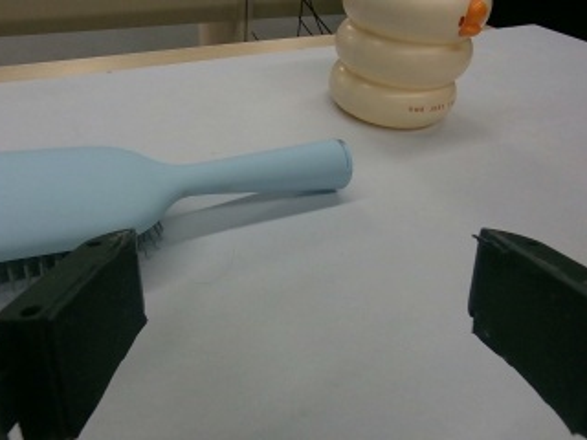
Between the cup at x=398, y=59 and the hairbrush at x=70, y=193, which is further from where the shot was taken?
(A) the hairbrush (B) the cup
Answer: B
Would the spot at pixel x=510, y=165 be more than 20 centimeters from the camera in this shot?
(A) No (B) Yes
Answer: B
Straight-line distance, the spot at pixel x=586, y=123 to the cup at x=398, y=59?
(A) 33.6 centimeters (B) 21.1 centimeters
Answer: B
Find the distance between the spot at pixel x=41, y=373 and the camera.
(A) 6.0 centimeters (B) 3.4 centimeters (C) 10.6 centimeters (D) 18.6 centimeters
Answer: A
